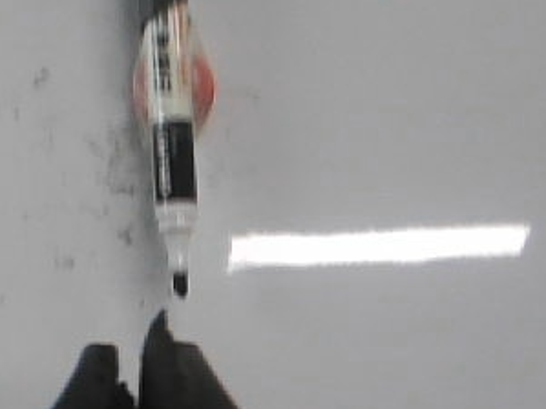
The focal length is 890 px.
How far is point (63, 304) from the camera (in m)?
0.32
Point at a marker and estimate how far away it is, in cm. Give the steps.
Pixel: (163, 84)
Opposite edges: (134, 91), (192, 89)
Span in pixels = sqrt((192 - 134)^2 + (91 - 89)^2) = 58 px
Actual span ≈ 2.1 cm
Distance = focal length * actual span / span in pixels = 890 * 2.1 / 58 = 32.2 cm
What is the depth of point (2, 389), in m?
0.32
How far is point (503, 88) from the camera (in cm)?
32.8
